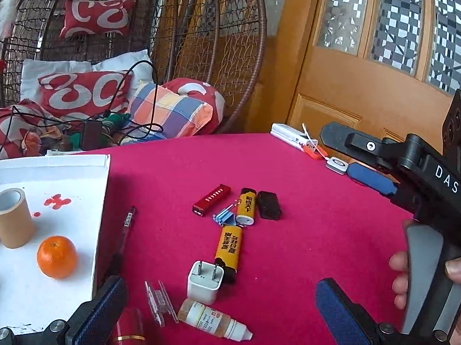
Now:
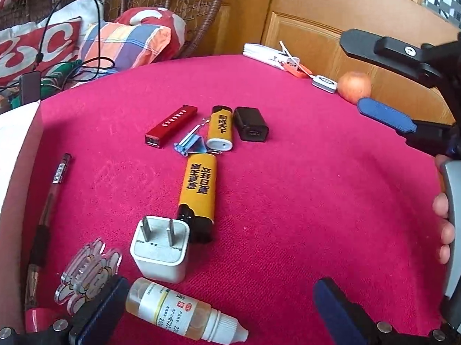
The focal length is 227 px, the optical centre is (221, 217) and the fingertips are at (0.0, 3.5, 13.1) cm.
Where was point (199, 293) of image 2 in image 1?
[224, 310]
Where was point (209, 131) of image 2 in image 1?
[238, 209]
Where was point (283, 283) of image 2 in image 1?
[279, 312]
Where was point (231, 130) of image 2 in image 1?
[254, 209]
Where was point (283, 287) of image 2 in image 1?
[279, 314]
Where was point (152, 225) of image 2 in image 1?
[202, 266]
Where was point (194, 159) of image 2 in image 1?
[227, 229]
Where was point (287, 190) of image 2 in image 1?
[290, 255]
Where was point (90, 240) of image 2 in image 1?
[154, 272]
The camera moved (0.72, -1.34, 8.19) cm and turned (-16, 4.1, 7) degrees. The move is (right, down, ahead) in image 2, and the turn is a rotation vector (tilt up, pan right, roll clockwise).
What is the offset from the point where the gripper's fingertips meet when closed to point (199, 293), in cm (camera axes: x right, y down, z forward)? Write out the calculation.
Same point in image 1: (224, 310)
Lens distortion: too large to triangulate
Depth ≈ 12.0 cm
Right of the camera ≈ -1.2 cm
Down from the camera ≈ 4.2 cm
Offset = (right, down, depth) - fingertips = (-1.2, 4.2, 12.0) - (0.0, 3.5, 13.1) = (-1.2, 0.7, -1.1) cm
Would the fingertips close on that exact spot? yes
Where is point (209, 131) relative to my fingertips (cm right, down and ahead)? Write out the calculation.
Same point in image 1: (238, 209)
Lens distortion: too large to triangulate
Depth ≈ 20.4 cm
Right of the camera ≈ -1.1 cm
Down from the camera ≈ -8.2 cm
Offset = (right, down, depth) - fingertips = (-1.1, -8.2, 20.4) - (0.0, 3.5, 13.1) = (-1.1, -11.7, 7.3) cm
Would the fingertips close on that exact spot? no
